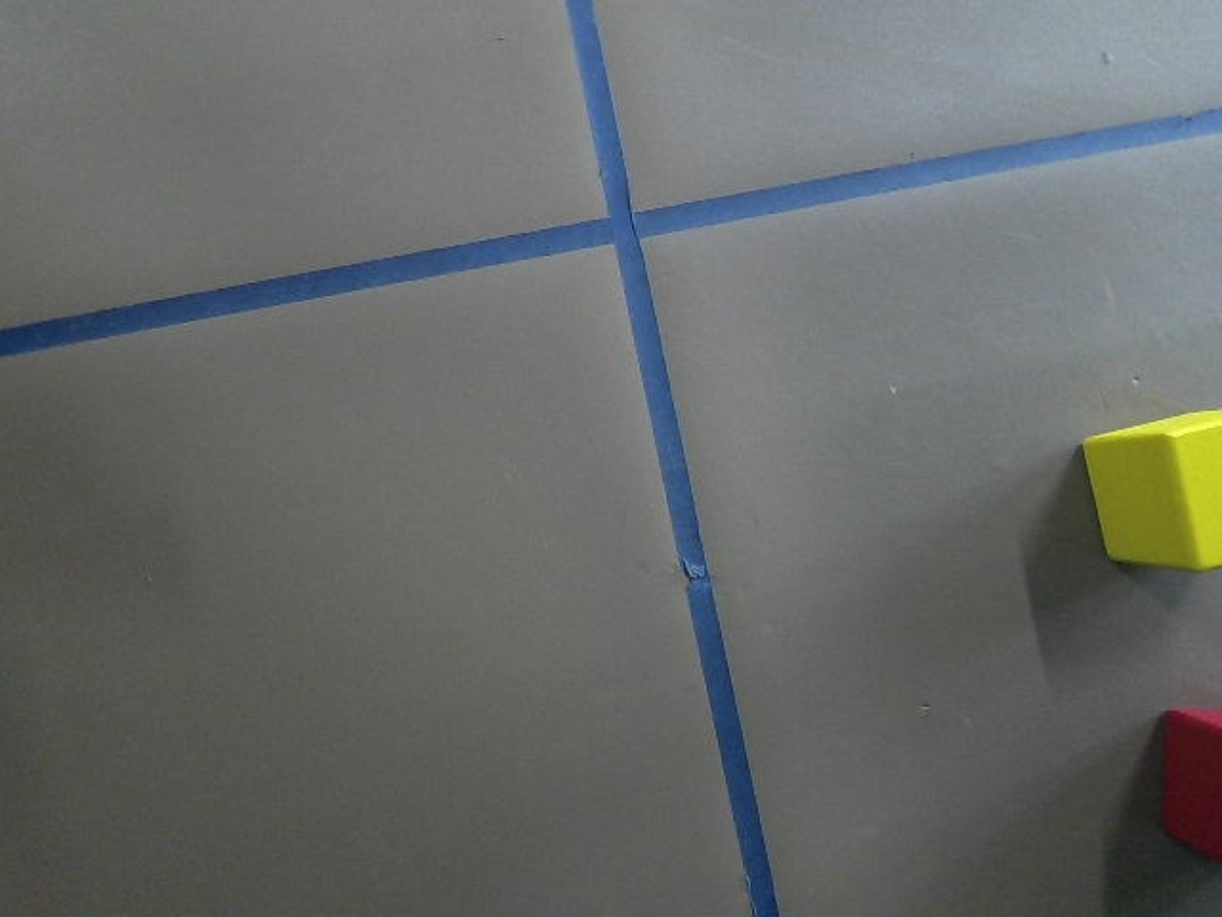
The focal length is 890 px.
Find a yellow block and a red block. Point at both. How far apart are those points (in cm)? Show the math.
Yellow block: pixel (1156, 472), depth ≈ 31.2 cm
Red block: pixel (1190, 730), depth ≈ 33.9 cm
Offset in the image plane ≈ 10.4 cm
Depth offset = 33.9 - 31.2 = 2.7 cm
Distance = √(offset in the image plane² + depth offset²) = √(10.4² + 2.7²) = 10.7 cm
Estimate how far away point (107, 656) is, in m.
0.32
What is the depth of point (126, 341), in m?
0.32
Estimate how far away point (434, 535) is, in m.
0.33
